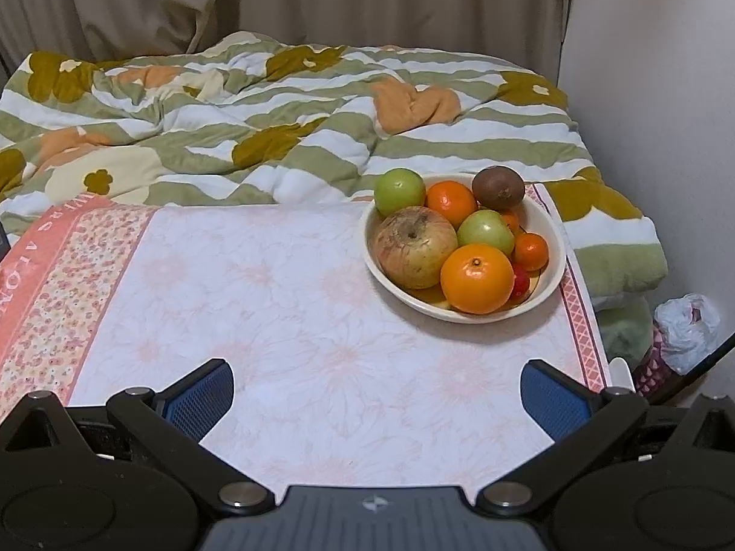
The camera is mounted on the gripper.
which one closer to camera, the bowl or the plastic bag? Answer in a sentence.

Comparing the bowl and the plastic bag, the smaller distance from the camera belongs to the bowl.

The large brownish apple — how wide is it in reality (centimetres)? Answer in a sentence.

The large brownish apple has a width of 6.6 cm.

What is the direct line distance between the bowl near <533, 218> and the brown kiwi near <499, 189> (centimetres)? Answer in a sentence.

Going straight from the bowl near <533, 218> to the brown kiwi near <499, 189> covers 6.3 cm.

